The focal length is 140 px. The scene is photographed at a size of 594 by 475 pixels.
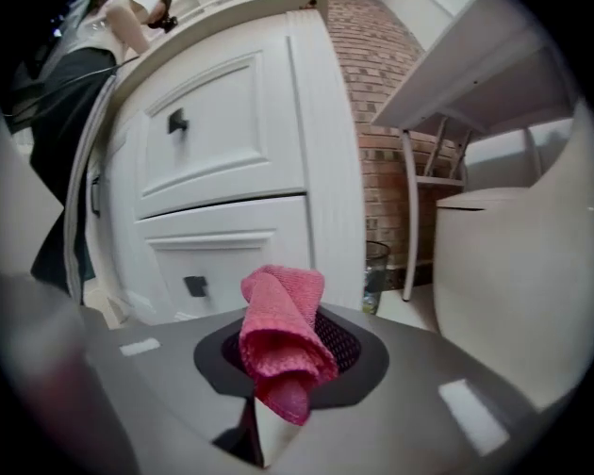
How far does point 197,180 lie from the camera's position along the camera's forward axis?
5.58 inches

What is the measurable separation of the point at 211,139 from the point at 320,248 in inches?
6.89

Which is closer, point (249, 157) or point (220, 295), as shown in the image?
point (249, 157)

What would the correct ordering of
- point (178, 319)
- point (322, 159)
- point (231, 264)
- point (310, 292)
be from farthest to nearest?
point (178, 319)
point (231, 264)
point (322, 159)
point (310, 292)

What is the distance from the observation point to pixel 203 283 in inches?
6.89

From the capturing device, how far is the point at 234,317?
0.239ft

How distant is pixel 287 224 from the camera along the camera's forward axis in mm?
141

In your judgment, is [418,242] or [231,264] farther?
[418,242]

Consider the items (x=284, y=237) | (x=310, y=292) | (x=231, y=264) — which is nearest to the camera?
(x=310, y=292)

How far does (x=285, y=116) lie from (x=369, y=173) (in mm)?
558

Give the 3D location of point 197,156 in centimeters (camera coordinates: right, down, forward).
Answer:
(-12.0, -9.6, 13.7)

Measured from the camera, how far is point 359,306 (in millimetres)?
148

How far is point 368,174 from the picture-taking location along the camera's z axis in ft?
1.789

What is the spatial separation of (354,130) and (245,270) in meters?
0.192

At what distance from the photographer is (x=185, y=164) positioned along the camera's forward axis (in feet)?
0.462

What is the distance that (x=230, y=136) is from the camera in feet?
0.420

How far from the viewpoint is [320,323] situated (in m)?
0.083

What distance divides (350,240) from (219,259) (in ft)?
0.512

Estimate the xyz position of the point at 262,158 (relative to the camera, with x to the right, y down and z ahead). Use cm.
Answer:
(-3.4, -7.8, 12.9)

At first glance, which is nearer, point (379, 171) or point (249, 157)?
point (249, 157)

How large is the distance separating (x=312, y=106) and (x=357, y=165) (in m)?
0.076

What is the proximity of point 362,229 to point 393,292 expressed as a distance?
69.3cm

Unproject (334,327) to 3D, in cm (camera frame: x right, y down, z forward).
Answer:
(2.1, 5.0, 7.1)
